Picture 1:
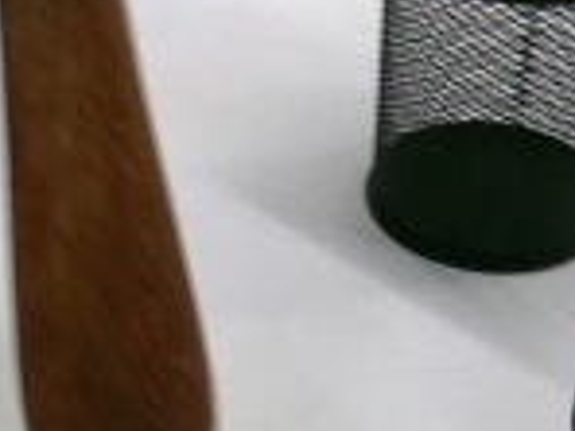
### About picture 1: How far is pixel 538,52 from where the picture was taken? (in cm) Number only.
23.5

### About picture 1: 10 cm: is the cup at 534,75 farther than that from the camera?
yes

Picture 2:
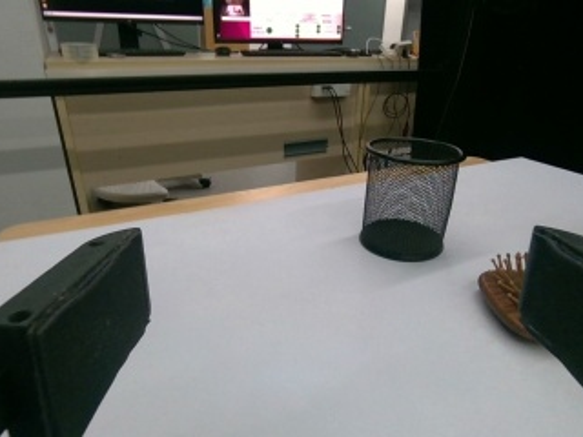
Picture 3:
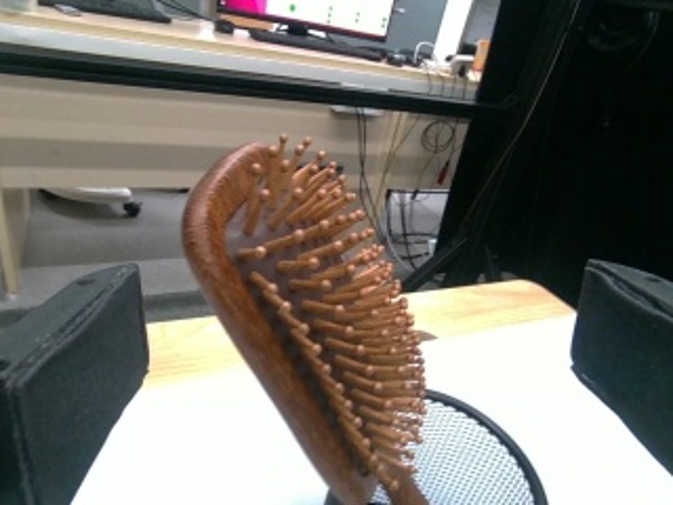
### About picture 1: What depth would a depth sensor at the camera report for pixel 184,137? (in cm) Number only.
34.9

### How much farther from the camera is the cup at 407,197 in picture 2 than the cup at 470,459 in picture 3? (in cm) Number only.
13.1

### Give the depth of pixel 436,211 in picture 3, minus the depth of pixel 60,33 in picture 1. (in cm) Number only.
198.4

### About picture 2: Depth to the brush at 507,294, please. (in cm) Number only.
29.4

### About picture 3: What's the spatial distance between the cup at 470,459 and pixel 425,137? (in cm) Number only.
150.3

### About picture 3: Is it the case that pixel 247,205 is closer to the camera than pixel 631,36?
yes

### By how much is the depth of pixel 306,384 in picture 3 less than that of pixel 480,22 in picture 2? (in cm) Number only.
125.4

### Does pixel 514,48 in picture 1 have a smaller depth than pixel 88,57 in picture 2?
yes

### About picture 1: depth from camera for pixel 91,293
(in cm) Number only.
10.7

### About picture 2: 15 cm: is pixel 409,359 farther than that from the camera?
yes

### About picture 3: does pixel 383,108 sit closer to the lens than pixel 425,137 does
yes

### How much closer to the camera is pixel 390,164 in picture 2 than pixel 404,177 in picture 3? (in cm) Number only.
132.6

